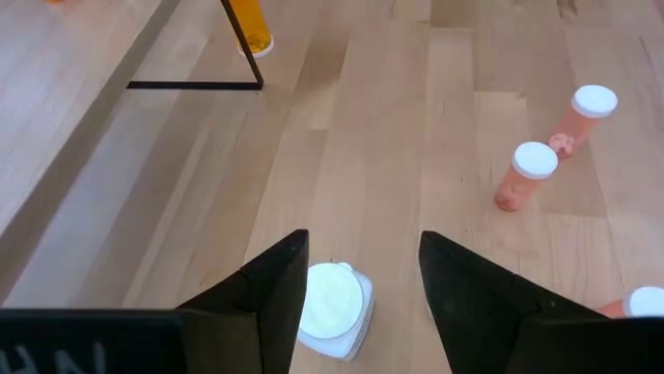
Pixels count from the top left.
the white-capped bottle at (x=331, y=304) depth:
178 mm
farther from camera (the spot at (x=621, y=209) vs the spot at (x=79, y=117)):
the spot at (x=621, y=209)
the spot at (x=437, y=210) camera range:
290 mm
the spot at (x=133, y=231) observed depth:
319 mm
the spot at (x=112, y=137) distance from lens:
391 mm
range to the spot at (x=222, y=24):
487 mm
